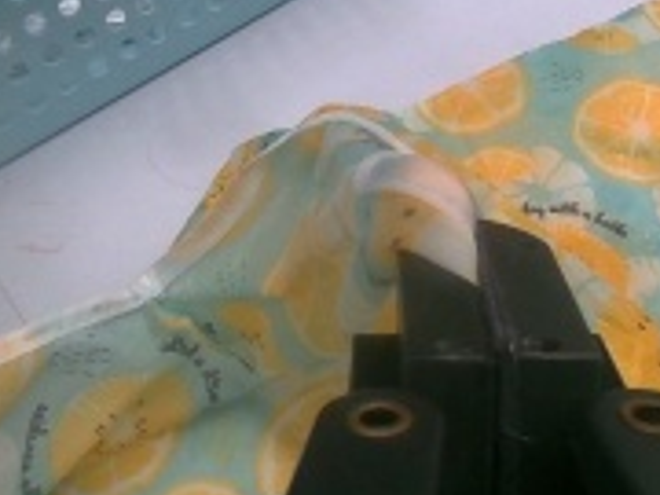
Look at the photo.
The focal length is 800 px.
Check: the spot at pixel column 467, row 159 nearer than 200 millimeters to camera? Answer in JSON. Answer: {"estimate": false}
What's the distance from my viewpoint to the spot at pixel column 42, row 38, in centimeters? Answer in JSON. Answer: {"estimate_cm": 31.9}
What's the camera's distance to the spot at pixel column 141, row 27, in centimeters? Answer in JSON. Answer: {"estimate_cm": 34.3}
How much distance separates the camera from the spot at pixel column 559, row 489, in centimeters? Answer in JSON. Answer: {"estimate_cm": 7.8}
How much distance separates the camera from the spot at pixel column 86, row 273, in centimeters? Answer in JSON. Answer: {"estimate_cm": 30.7}
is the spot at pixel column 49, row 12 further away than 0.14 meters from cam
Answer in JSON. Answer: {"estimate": true}
